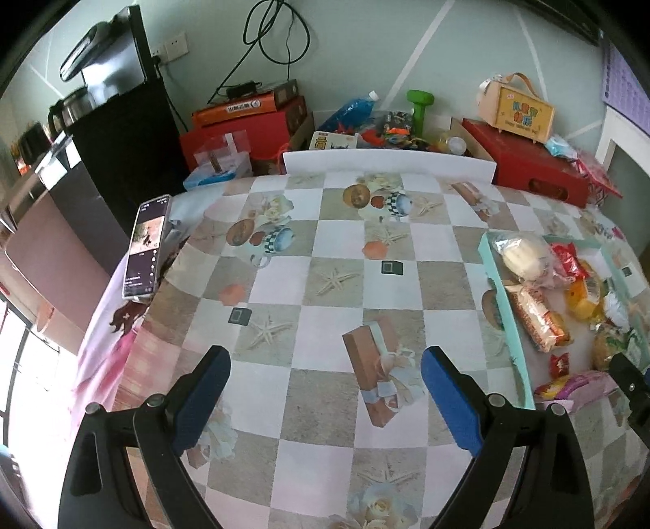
What's the distance to the phone at (146, 248) from the camera position (cm)? Answer: 30 centimetres.
How far apart, point to point, are the tray at (507, 318) and the phone at (146, 248) (cm)? Answer: 47 centimetres.
Check whether the distance from the camera to the tray at (507, 318) is below 30 centimetres. Return a boolean. Answer: True
From the camera's point of view, which is nearer: the white board at (386, 161) or the spot at (210, 272)? Answer: The spot at (210, 272).
Tell me which of the spot at (185, 433) and the spot at (372, 298) sits nearer to the lens. Answer: The spot at (185, 433).
Checking: how far is the white board at (386, 161) from the spot at (185, 433) (cm)? Answer: 45 centimetres.
